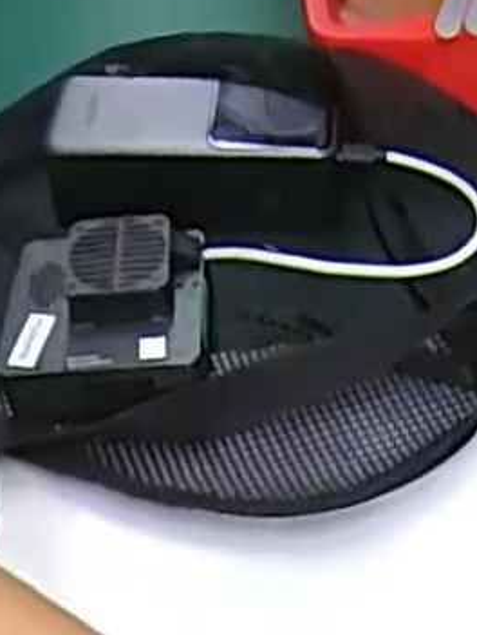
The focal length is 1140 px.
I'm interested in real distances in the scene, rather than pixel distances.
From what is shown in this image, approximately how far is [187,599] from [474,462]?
123mm

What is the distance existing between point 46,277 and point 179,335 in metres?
0.066

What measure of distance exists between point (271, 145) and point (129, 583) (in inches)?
7.29

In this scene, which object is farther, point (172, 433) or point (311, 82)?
point (311, 82)

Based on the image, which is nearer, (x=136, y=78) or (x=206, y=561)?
(x=206, y=561)

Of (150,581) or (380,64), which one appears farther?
(380,64)

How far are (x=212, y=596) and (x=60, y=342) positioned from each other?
11.3 cm

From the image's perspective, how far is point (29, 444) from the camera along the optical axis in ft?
1.483

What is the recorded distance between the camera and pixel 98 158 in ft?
1.644

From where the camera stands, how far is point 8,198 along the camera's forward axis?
0.551 m

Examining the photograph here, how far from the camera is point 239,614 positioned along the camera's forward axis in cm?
46.0

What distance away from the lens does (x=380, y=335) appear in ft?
1.469

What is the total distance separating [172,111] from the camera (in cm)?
50.5

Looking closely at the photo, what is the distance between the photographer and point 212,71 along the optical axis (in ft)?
1.710

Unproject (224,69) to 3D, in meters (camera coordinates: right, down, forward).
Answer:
(-0.007, -0.114, 0.521)

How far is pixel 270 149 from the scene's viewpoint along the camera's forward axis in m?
0.490

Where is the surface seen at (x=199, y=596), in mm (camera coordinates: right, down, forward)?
(-14, 105, 457)

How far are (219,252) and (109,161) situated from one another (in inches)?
2.80

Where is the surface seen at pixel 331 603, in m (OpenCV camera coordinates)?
(0.036, 0.109, 0.457)

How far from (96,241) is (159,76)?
0.329 ft

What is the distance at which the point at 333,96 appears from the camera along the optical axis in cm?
52.2
